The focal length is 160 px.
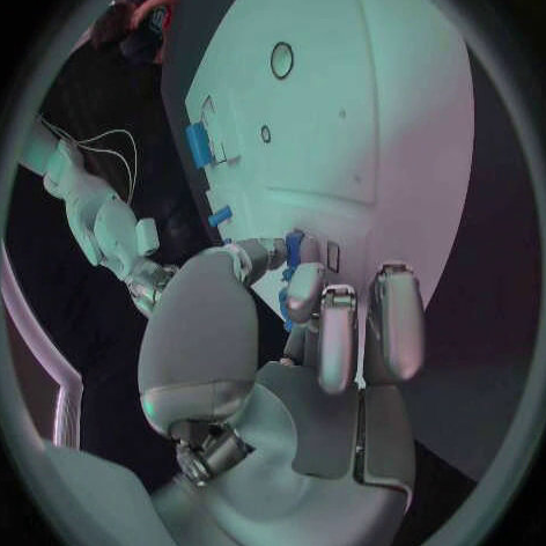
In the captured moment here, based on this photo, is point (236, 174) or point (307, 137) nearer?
point (307, 137)

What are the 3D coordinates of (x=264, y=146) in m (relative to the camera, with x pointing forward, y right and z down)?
(0.127, -0.008, -0.095)

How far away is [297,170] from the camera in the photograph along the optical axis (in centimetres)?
11.4

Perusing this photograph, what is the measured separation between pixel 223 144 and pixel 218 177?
82mm

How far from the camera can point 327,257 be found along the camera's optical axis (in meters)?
0.133

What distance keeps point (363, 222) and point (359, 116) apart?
0.054 m

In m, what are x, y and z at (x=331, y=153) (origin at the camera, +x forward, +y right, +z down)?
(0.086, 0.038, -0.062)

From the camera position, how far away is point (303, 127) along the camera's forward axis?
0.295ft

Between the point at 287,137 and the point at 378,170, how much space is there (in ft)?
0.235

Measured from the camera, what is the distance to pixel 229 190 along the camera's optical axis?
0.741ft

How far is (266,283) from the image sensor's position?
0.286 meters

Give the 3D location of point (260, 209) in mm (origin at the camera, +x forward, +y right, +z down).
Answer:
(183, -15, -61)

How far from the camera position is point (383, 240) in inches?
3.38

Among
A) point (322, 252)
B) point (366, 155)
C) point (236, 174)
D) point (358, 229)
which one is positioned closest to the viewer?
point (366, 155)

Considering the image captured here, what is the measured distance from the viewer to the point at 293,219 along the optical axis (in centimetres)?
14.6

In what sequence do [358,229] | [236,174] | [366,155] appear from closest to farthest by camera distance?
[366,155]
[358,229]
[236,174]

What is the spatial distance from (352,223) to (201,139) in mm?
236

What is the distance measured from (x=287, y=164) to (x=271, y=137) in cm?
2.5

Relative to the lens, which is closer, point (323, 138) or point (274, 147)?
point (323, 138)

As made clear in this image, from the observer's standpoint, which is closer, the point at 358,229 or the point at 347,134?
the point at 347,134

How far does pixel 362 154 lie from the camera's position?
0.233 ft

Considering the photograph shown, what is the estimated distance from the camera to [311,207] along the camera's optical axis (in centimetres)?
12.2

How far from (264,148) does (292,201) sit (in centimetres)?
4.9
